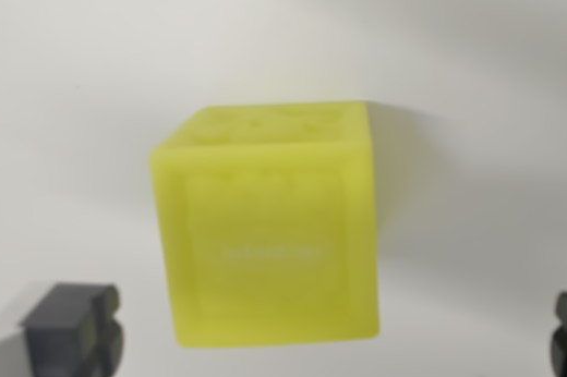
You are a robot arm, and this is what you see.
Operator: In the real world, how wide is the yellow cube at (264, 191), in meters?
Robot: 0.055 meters
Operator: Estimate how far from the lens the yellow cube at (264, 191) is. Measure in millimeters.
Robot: 139 millimeters
